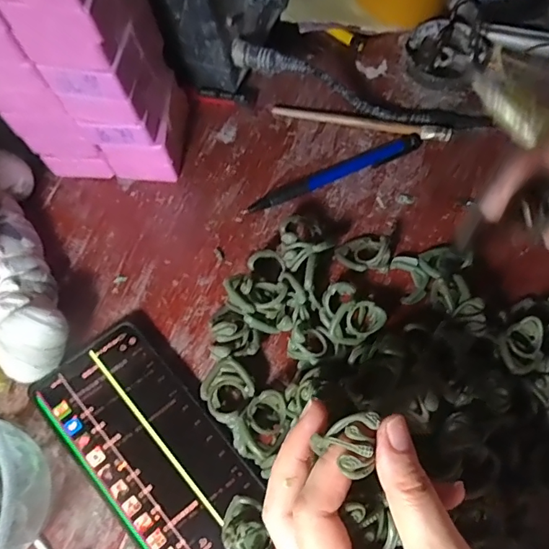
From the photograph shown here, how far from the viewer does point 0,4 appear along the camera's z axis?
272 millimetres

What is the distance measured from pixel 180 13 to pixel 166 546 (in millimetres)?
336

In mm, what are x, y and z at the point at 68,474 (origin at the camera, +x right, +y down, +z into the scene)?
(-122, 122, 286)

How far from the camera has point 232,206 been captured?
0.362 meters

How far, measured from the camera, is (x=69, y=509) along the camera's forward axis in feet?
0.911

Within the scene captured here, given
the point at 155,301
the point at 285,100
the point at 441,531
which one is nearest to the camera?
the point at 441,531

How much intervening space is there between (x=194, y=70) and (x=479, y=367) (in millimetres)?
302

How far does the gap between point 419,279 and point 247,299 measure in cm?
12.0

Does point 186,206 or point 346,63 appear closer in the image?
point 186,206

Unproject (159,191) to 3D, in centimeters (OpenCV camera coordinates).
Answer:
(-8.1, -5.7, 37.6)

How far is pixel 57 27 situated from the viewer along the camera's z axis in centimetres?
27.5

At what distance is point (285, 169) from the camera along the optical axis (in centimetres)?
37.3

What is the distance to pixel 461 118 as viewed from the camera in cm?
37.8

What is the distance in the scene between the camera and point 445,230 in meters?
0.338

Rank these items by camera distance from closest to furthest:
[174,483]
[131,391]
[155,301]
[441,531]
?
[441,531] → [174,483] → [131,391] → [155,301]

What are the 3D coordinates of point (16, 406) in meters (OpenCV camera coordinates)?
(-0.160, 0.087, 0.313)

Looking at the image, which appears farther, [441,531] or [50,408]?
[50,408]

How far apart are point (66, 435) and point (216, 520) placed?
10.4 centimetres

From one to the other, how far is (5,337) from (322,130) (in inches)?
10.26

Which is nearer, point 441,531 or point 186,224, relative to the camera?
point 441,531

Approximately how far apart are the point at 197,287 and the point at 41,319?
9.4 centimetres

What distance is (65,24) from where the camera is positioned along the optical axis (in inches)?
10.71

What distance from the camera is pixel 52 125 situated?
34.3 centimetres
